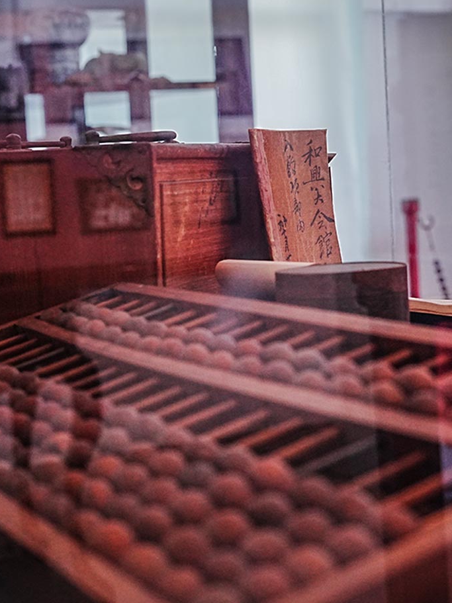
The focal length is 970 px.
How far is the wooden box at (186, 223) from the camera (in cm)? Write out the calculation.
Opposite edges: (81, 147), (249, 147)
Actual span ≈ 25.2 cm
Span in pixels = 249 − 81 = 168 px
Depth = focal length × actual span ÷ span in pixels = 970 × 25.2 ÷ 168 = 145.5 cm
